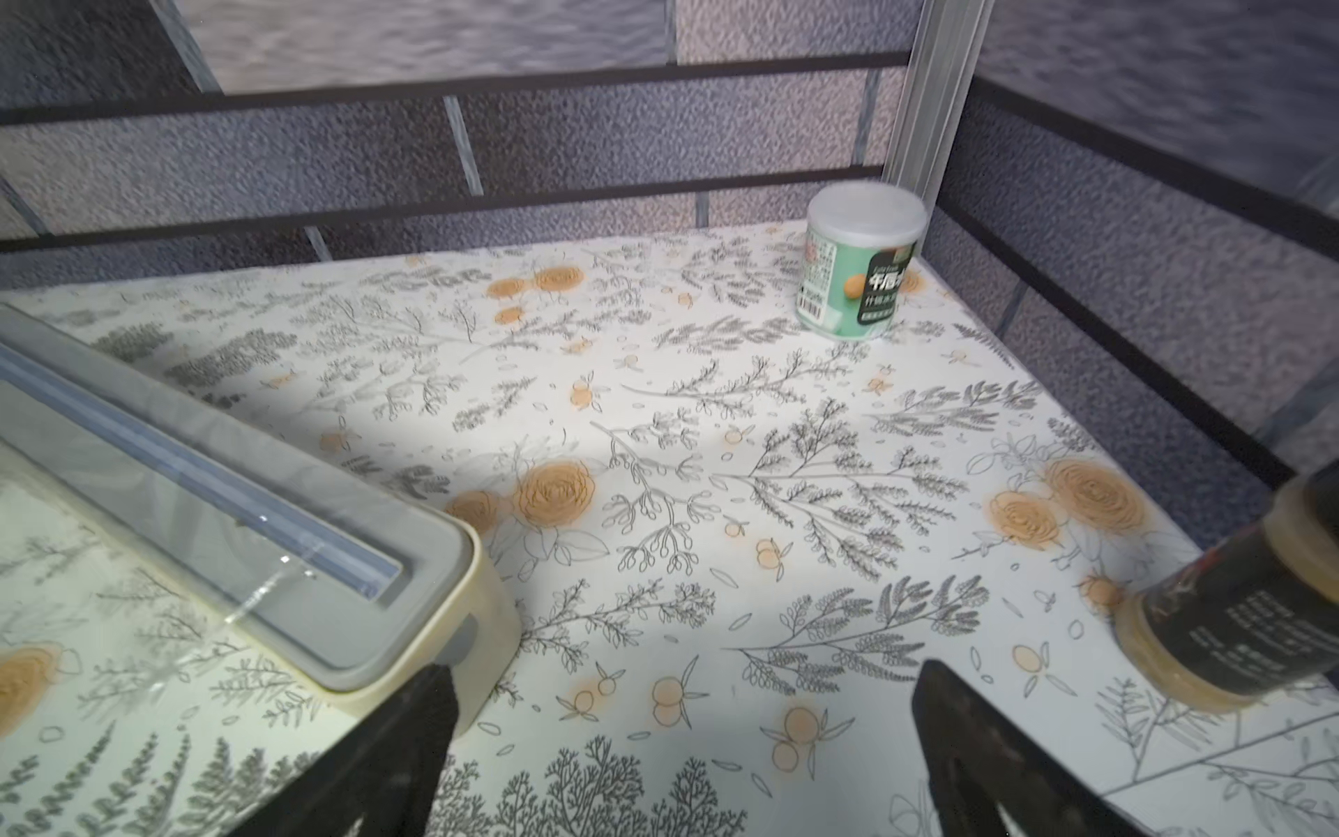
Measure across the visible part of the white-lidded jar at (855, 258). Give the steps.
True size: about 6.0 cm
Opposite edges: (806, 240), (902, 276)
Size in pixels = sqrt((902 - 806)^2 + (276 - 240)^2) = 103 px
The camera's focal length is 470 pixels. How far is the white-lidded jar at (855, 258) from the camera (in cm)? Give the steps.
Depth = focal length * true size / size in pixels = 470 * 6.0 / 103 = 27.4 cm
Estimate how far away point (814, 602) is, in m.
0.191
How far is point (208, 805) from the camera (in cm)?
15.2
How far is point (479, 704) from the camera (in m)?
0.165
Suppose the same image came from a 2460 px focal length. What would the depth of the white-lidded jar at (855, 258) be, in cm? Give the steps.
Depth = focal length * true size / size in pixels = 2460 * 6.0 / 103 = 143.3 cm
